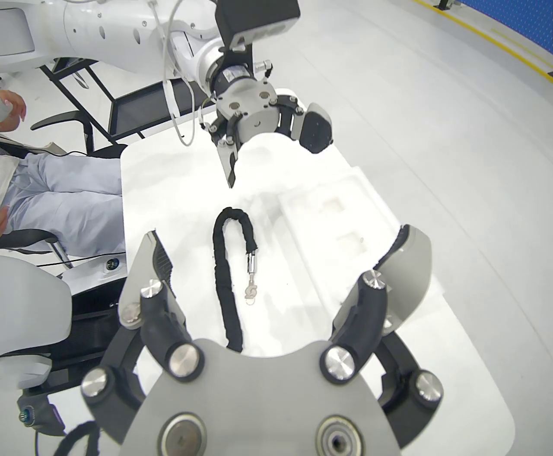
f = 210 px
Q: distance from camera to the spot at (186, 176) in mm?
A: ~569 mm.
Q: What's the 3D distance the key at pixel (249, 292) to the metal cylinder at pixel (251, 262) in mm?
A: ~63 mm.
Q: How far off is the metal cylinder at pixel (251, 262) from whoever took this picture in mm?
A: ~446 mm.
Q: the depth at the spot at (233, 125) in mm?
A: ~234 mm.
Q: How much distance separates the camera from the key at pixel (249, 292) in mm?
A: ~422 mm.
